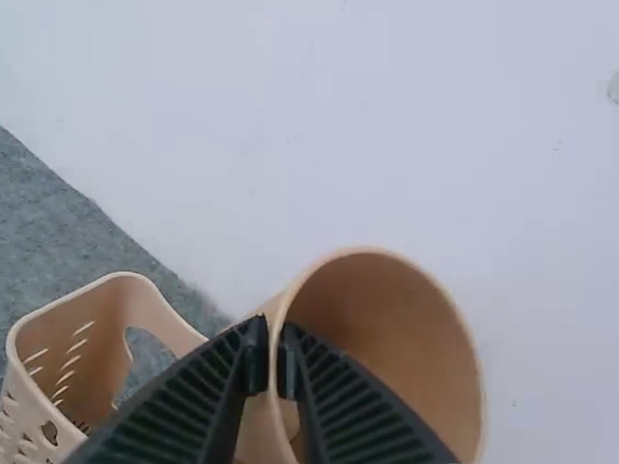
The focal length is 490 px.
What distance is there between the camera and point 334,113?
33.1 centimetres

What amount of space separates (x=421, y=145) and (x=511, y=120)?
2.13 inches

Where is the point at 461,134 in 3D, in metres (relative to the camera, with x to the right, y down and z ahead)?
(0.095, -0.061, 0.311)

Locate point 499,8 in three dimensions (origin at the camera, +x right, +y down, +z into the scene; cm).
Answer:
(11.2, -13.2, 29.6)

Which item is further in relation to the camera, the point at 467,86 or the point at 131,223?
the point at 131,223

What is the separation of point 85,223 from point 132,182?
62mm

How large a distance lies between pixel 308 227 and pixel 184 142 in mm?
118

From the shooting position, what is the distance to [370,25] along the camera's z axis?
308mm

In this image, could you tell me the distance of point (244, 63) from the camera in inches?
13.37

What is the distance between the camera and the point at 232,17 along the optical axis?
1.087ft

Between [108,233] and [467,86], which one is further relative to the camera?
[108,233]

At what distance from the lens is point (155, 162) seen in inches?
15.79

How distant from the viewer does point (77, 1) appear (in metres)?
0.377

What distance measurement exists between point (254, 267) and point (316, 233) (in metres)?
0.065

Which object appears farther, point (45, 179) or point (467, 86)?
point (45, 179)

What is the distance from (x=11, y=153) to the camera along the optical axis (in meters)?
0.437

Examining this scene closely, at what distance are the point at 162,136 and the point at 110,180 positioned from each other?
7.4cm

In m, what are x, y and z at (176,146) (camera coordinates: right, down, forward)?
(-0.105, -0.068, 0.387)

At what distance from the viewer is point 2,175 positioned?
1.383 ft

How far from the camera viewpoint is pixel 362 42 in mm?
310

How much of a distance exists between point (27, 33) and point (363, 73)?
29.2cm
